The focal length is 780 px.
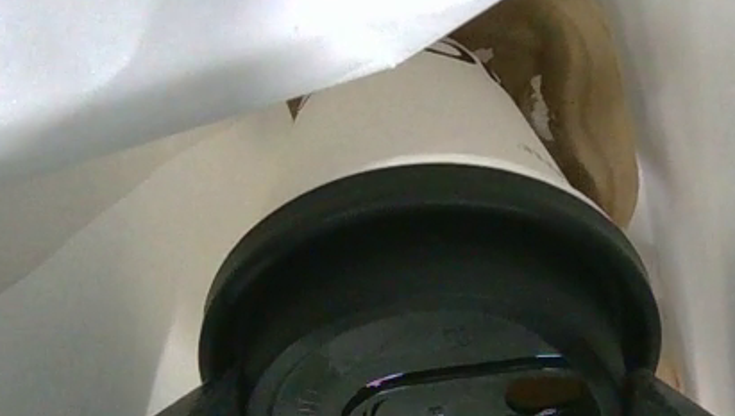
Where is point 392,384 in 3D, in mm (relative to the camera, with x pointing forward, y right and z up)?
(124, 4, -29)

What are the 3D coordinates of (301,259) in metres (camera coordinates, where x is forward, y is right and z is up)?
(0.128, -0.010, -0.009)

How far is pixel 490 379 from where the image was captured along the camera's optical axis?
123mm

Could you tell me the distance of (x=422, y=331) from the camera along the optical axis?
4.65 inches

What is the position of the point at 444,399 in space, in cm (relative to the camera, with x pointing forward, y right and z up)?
(12.7, 1.3, -3.2)

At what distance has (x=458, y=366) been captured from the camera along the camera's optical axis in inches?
4.80

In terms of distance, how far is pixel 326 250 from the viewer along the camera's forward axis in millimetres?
126

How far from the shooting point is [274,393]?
125mm

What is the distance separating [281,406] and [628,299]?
0.062 meters

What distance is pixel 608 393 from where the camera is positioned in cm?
12.1

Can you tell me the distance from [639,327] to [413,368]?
1.63 inches

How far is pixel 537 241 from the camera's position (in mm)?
126

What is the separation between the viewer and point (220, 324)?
13.4cm

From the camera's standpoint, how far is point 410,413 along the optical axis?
0.423 feet
